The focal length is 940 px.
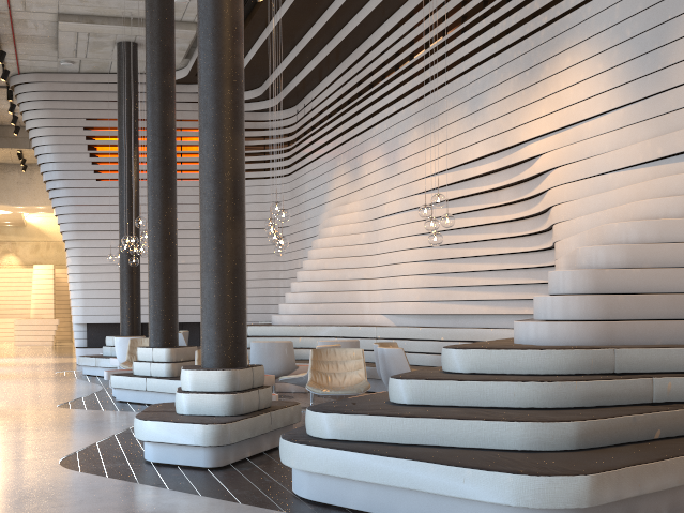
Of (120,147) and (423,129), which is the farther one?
(120,147)

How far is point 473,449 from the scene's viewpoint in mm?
5338

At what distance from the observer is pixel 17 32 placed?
1685 cm

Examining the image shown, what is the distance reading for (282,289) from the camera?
64.9 feet

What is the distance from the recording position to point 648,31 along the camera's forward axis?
793 centimetres

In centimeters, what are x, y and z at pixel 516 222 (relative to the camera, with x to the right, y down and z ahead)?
(199, -38, 1091)

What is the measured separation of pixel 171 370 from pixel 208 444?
473 centimetres

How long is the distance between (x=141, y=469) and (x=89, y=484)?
67 centimetres

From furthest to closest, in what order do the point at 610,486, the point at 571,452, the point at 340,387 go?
the point at 340,387, the point at 571,452, the point at 610,486

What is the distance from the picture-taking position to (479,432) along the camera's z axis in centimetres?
531

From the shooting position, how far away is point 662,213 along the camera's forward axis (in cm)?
713

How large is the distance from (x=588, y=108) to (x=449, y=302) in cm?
420

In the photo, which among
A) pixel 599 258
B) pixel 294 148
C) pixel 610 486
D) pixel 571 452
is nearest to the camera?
pixel 610 486

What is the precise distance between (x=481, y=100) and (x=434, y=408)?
19.1ft

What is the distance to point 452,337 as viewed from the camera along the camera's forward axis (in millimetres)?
12348

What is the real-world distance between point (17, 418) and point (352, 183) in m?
7.13

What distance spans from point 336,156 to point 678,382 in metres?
10.9

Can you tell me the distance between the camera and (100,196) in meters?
20.0

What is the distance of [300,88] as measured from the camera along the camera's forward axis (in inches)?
723

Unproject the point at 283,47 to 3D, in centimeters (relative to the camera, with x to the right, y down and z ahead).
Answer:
(-104, -366, 1684)

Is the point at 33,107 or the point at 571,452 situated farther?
the point at 33,107

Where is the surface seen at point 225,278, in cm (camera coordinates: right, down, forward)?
(-93, 18, 749)

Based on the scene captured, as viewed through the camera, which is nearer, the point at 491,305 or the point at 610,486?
the point at 610,486
